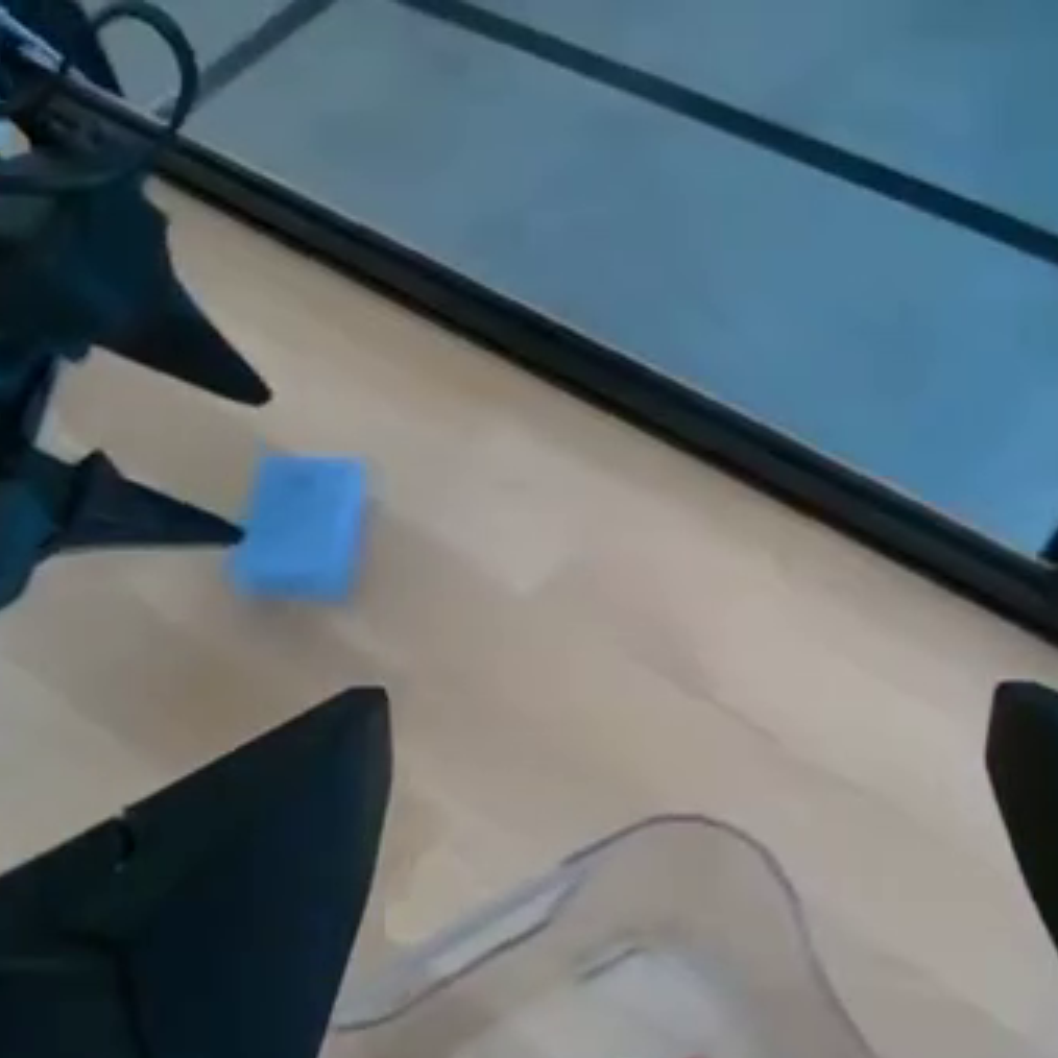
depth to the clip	0.42 metres
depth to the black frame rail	0.44 metres
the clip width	0.05 metres
